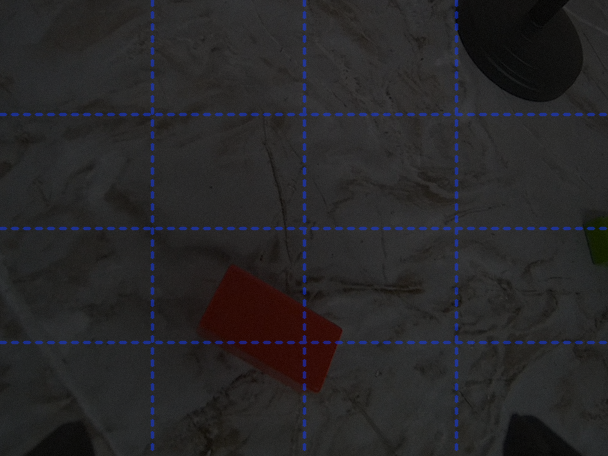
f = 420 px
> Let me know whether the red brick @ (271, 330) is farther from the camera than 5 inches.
Yes
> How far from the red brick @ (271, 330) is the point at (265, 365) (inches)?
About 0.6 inches
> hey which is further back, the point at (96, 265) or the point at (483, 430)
The point at (483, 430)
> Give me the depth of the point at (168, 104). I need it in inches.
About 9.5 inches
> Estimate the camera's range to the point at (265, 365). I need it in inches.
About 7.4 inches
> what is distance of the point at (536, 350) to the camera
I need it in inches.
About 10.4 inches
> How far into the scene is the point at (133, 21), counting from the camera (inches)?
About 9.8 inches
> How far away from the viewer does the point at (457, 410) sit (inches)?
About 9.3 inches
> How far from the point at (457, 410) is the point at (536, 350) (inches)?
About 2.7 inches
